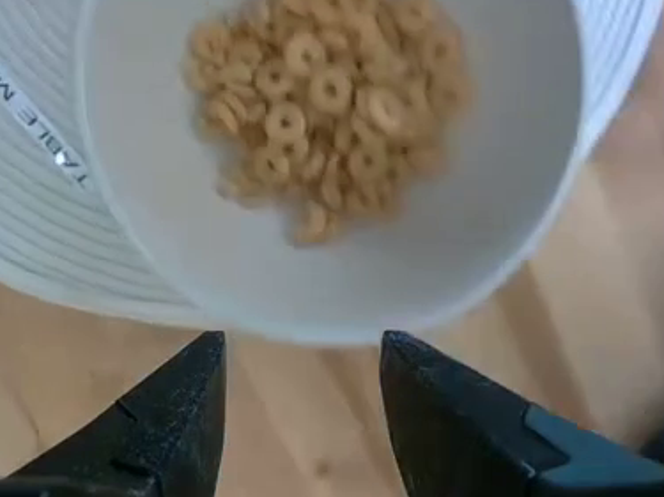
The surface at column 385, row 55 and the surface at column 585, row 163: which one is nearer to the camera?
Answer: the surface at column 385, row 55
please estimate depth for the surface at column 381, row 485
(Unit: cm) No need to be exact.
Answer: 26 cm
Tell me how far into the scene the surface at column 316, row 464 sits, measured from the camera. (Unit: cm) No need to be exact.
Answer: 25 cm
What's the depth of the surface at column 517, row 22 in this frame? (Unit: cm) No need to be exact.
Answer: 19 cm
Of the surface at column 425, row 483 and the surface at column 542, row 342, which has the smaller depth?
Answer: the surface at column 425, row 483
